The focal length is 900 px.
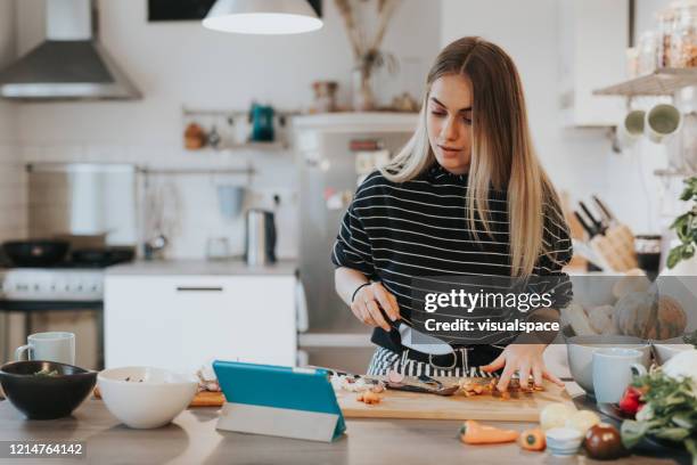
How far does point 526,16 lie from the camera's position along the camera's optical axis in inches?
170

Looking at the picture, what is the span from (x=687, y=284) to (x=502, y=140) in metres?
0.90

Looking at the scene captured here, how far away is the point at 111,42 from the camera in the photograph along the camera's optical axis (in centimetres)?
511

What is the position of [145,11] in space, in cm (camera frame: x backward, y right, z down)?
(-509, -115, -125)

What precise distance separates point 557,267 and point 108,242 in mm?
3574

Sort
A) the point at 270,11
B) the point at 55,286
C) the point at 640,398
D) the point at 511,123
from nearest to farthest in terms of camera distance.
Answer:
the point at 640,398, the point at 511,123, the point at 270,11, the point at 55,286

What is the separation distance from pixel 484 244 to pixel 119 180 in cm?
345

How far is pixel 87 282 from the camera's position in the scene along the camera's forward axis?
4562 mm

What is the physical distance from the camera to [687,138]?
120 inches

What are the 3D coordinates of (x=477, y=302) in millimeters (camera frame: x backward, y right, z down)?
(-2211, 317, 172)

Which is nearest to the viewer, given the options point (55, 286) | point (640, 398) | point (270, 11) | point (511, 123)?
point (640, 398)

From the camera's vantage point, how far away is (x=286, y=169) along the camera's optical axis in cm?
512

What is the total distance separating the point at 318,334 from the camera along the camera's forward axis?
4586 millimetres

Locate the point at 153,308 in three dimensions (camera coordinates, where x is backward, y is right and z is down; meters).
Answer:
(-4.46, -0.97, 0.38)

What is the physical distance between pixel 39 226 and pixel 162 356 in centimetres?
134

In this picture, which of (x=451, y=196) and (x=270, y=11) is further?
(x=270, y=11)

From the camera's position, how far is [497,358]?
6.83 ft

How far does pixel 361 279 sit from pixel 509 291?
1.18ft

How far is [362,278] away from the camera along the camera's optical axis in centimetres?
222

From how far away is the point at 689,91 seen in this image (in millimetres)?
3316

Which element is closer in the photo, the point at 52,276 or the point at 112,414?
the point at 112,414

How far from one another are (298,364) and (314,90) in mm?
1466

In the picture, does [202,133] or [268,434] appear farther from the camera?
[202,133]
